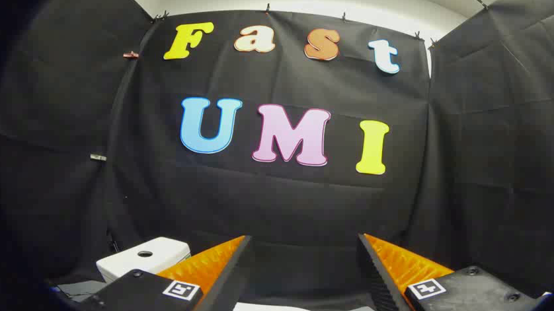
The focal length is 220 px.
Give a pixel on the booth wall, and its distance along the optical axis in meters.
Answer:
(289, 207), 0.982 meters

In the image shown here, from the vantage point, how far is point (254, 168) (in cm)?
100.5

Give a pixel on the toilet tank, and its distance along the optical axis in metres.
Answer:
(143, 256), 0.488 metres

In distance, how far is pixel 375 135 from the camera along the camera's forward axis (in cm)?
99.8

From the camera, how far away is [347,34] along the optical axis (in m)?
1.060

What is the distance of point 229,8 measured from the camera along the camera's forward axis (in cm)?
113.9

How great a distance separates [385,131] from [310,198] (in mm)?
546

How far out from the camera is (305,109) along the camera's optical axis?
103.3 centimetres

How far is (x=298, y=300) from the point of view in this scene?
96.1 cm

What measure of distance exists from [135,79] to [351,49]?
4.392 feet

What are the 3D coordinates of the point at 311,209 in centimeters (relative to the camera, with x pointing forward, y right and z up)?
(97.8, 15.7, -29.3)

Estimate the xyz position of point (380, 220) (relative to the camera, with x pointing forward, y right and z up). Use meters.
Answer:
(0.966, 0.514, -0.391)

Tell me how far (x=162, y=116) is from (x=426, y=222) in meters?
1.515

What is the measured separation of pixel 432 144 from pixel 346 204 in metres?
0.583

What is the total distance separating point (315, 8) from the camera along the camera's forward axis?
1.111 metres

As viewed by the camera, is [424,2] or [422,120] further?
[424,2]

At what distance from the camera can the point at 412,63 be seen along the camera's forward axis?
1016 millimetres

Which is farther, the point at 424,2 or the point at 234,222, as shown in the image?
the point at 424,2
